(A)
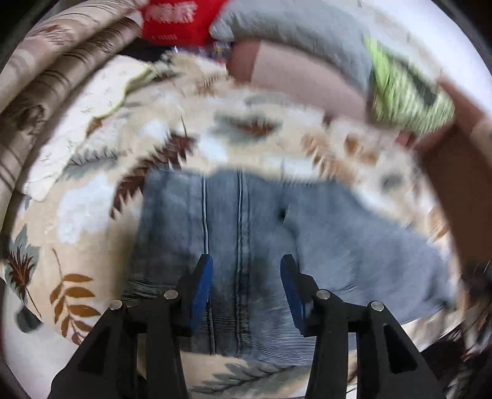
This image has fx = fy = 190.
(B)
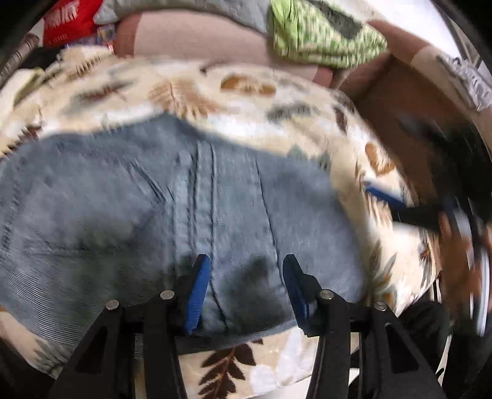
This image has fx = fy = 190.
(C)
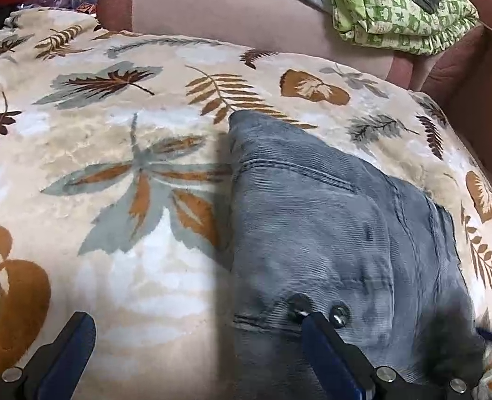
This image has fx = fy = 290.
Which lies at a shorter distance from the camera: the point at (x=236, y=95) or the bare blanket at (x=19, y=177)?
The bare blanket at (x=19, y=177), I think.
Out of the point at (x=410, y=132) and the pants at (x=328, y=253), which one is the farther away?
The point at (x=410, y=132) is further.
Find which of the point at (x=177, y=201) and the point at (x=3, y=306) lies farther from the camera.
That would be the point at (x=177, y=201).
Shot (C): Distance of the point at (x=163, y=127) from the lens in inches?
Its depth is about 10.2 inches.
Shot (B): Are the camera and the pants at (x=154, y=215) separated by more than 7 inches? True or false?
False.
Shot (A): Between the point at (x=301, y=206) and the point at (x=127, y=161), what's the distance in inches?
About 8.9 inches apart.
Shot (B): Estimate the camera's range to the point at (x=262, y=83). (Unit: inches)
14.9 inches, roughly.
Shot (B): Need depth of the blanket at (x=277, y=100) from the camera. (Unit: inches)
Roughly 13.5 inches from the viewpoint.
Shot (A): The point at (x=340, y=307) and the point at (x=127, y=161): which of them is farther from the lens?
Looks like the point at (x=127, y=161).
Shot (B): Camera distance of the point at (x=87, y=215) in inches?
Estimated at 4.6 inches.
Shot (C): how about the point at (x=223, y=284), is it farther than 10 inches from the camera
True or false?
False.
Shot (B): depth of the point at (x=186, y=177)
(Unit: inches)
Close to 6.7 inches.
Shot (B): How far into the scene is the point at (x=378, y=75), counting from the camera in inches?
It's roughly 18.3 inches from the lens.
